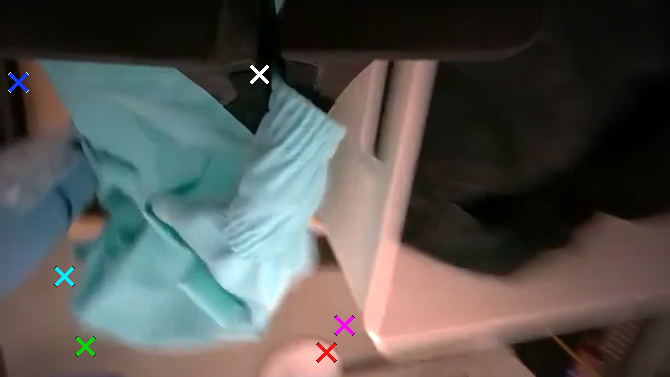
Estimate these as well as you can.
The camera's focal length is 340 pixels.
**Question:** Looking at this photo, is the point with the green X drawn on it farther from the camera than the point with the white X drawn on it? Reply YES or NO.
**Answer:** YES

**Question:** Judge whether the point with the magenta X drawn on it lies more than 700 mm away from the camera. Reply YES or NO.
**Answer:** NO

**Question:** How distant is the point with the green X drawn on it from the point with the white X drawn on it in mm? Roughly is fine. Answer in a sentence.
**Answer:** Going straight from the point with the white X drawn on it to the point with the green X drawn on it covers 425 mm.

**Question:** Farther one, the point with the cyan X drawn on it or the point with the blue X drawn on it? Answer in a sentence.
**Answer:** Of the point with the cyan X drawn on it and the point with the blue X drawn on it, the more distant from the viewpoint is the point with the cyan X drawn on it.

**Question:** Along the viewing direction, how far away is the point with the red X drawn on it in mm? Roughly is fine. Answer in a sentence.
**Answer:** The camera sees the point with the red X drawn on it at a depth of 461 mm.

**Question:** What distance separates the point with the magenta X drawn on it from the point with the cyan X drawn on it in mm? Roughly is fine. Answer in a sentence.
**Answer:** The 3D distance between the point with the magenta X drawn on it and the point with the cyan X drawn on it comes to 326 mm.

